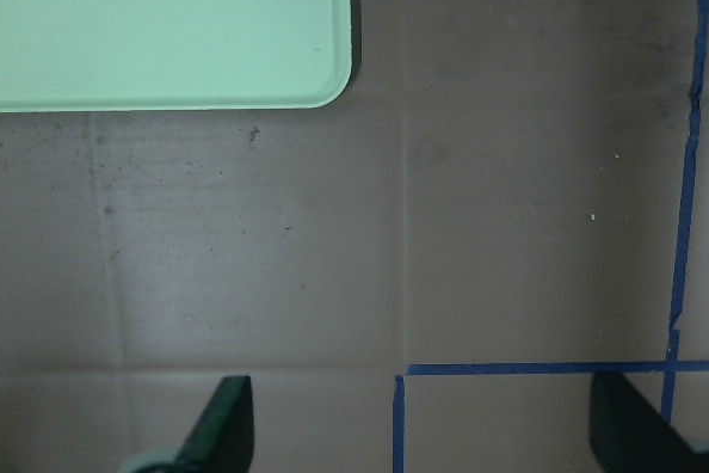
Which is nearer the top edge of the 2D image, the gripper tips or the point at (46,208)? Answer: the point at (46,208)
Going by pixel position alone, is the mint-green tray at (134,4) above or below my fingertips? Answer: above
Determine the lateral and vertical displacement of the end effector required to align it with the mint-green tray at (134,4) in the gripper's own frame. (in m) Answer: 0.200 metres left, then 0.173 metres up
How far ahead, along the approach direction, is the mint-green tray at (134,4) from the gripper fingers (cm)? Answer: 28.1 centimetres
